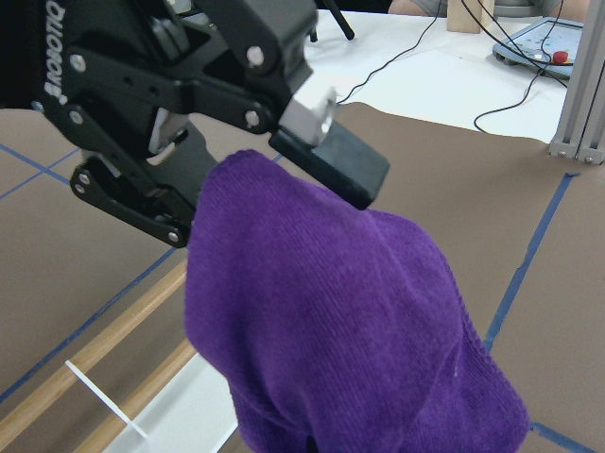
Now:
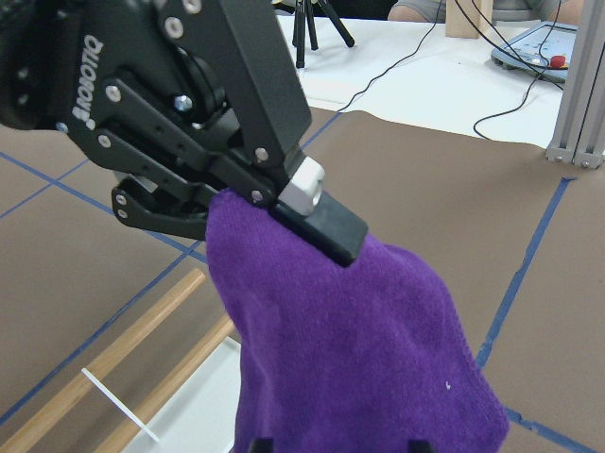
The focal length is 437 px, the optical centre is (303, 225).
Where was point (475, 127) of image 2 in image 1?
[476, 122]
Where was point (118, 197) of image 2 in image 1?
moved
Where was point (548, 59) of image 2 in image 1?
[551, 55]
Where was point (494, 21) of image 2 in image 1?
[496, 16]
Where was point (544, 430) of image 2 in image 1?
[545, 431]
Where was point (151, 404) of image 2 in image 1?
[137, 400]
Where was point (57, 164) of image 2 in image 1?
[48, 152]
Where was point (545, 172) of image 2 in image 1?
[548, 167]
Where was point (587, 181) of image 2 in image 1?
[590, 177]
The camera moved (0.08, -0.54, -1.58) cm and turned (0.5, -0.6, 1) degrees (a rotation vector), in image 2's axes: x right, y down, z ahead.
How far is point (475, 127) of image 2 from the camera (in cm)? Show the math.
In image 1: (476, 122)
Lens distortion: small
Without the rotation = (476, 122) rotated by (-0.5, 0.6, -1) degrees = (479, 123)
Shift in x = 479 - 475 = 4 px, too small to triangulate
Depth ≈ 89.3 cm
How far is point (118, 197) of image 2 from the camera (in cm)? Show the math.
In image 1: it moved, so can't triangulate
Depth ≈ 19.4 cm
